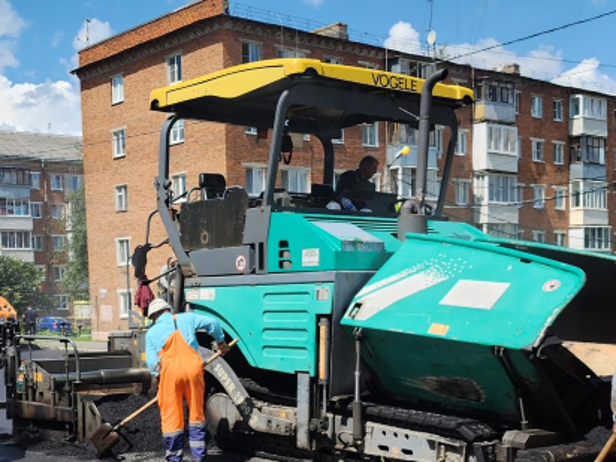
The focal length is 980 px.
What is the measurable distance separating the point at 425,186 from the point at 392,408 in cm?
200

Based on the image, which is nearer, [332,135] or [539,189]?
[332,135]

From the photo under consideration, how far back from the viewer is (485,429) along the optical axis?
6.33 meters

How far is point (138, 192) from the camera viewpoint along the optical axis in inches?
1532

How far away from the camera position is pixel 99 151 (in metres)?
40.8

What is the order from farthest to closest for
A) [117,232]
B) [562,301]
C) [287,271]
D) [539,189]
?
[539,189], [117,232], [287,271], [562,301]

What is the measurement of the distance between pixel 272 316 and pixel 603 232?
46230 millimetres

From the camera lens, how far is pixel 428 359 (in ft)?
21.4

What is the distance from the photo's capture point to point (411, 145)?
8.00 metres

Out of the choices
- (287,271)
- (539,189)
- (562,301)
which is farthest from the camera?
(539,189)

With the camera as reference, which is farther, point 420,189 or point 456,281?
point 420,189

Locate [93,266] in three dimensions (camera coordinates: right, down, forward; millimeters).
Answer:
(-9031, 1483, 40603)

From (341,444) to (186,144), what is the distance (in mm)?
3426

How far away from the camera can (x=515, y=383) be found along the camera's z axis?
6234 mm

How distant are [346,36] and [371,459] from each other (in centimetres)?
2998

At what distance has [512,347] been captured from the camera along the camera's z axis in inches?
226

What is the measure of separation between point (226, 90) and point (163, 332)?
80.9 inches

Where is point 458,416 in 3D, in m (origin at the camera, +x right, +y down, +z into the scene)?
(1.00, 1.25, 6.62)

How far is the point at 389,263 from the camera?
6.83 meters

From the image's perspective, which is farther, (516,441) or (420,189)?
(420,189)

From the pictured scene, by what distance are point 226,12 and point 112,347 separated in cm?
2614

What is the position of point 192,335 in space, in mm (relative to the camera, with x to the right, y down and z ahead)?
(-945, 851, 7895)

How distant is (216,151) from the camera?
10612 millimetres
